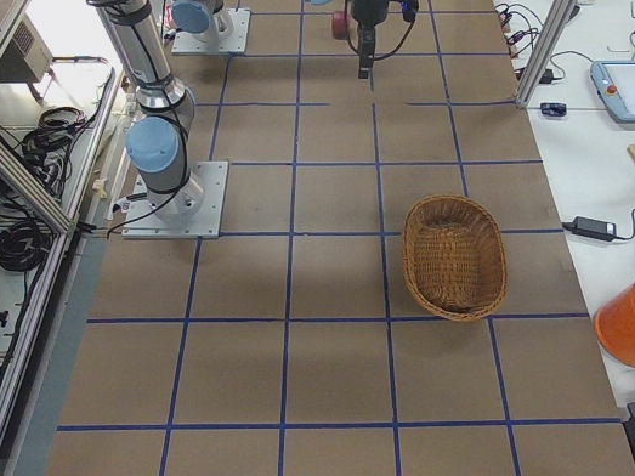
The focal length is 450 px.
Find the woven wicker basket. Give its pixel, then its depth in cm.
(454, 245), 114.1 cm
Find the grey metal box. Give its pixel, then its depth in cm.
(28, 58), 220.1 cm
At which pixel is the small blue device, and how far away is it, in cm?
(550, 108), 149.3 cm
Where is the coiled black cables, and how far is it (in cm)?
(22, 247), 199.0 cm
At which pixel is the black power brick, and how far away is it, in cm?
(579, 225), 126.5 cm
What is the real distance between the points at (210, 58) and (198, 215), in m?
0.663
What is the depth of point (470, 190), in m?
1.253
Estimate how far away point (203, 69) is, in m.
1.502
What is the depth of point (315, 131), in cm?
136.0
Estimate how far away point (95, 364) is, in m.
1.011
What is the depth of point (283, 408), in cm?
96.5
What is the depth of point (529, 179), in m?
1.265
